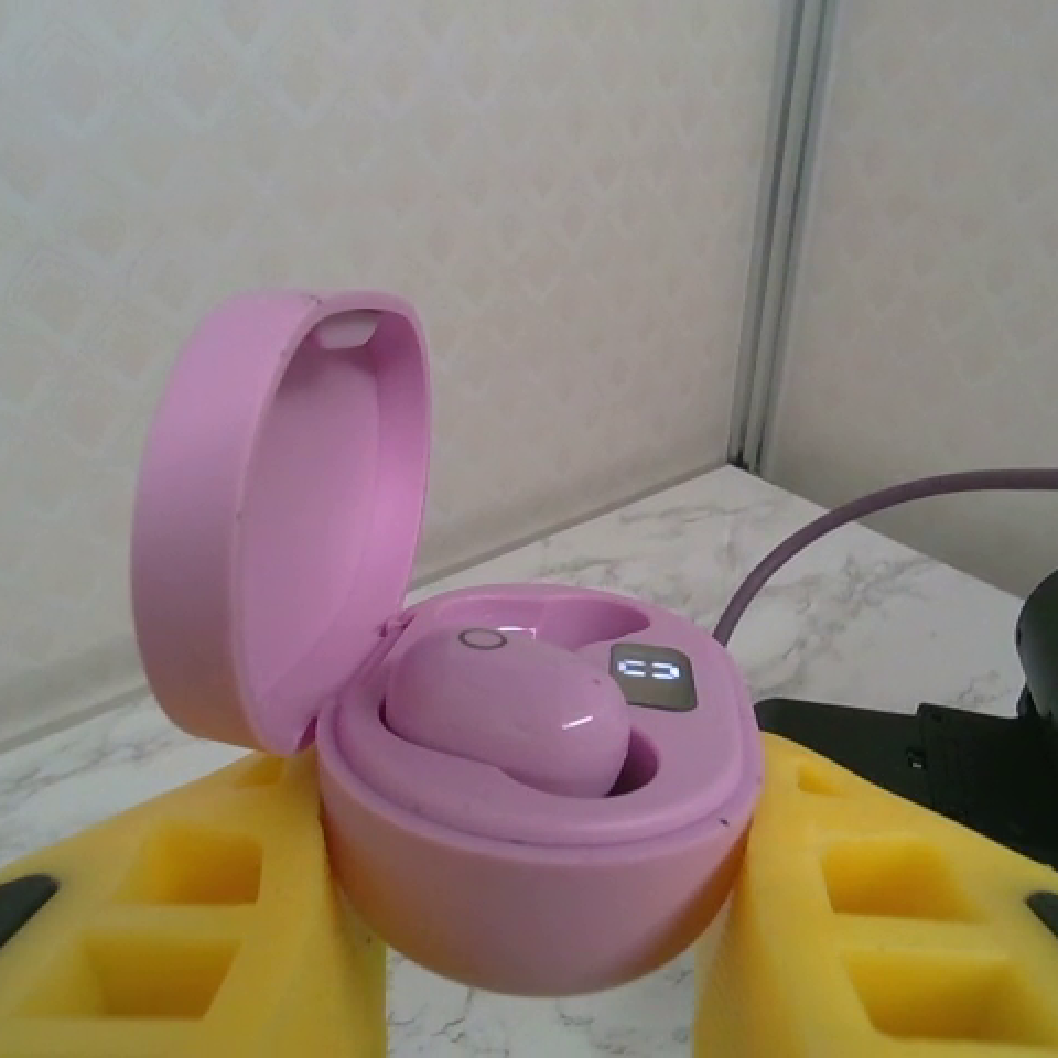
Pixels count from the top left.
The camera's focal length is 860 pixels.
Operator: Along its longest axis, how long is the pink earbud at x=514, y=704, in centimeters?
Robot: It comes to about 2.1 cm.
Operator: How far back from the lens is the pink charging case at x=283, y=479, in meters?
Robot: That's 0.085 m.
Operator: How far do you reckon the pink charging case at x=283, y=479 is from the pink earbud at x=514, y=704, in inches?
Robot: Somewhere around 1.3 in.
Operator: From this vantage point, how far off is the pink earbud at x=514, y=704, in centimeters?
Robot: Maybe 6.9 cm.
